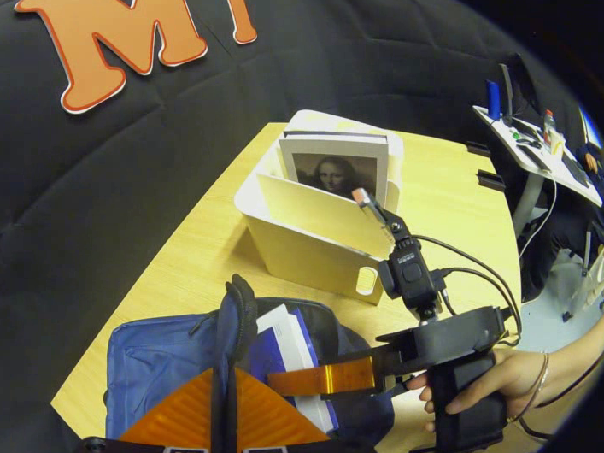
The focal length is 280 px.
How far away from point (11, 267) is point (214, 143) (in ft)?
1.817

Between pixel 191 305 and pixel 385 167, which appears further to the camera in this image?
pixel 191 305

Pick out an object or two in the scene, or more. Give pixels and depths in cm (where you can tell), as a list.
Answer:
- cream bookshelf box (309,232)
- blue schoolbag (155,369): 27.8 cm
- wooden table (454,205)
- portrait cover (340,173): 42.9 cm

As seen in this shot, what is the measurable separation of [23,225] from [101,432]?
1.460 feet

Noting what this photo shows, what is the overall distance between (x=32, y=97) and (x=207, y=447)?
407 mm

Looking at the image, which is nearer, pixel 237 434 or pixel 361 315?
pixel 237 434

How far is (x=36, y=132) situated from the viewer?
0.652ft

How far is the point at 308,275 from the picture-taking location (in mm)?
457

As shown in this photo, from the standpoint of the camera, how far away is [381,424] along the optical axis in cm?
27.5

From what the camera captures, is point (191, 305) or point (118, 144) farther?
point (191, 305)

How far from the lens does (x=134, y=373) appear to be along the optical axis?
265mm

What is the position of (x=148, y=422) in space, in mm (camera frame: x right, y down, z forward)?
(-49, 80, 62)

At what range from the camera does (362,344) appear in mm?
377

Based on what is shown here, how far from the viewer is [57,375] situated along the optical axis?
0.953 ft

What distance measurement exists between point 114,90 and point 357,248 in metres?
0.497

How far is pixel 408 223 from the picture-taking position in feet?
1.872

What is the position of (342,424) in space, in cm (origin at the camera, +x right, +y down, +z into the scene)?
(8.1, 28.8, 27.8)

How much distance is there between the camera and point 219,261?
0.532m
